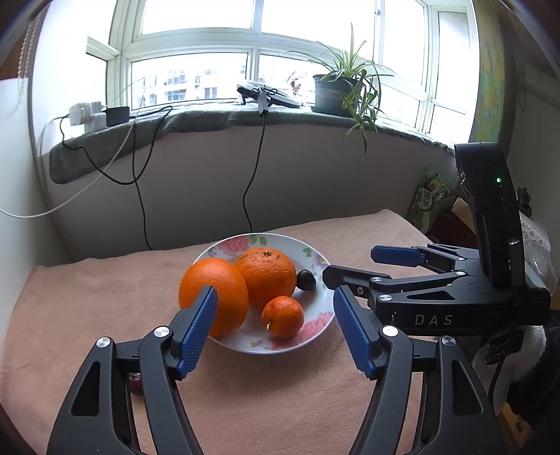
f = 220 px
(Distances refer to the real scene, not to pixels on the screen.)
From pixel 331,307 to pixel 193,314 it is 17 cm.
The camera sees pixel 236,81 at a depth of 96 cm.
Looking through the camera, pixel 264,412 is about 14 cm away.
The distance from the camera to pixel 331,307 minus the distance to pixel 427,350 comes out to 16 cm.
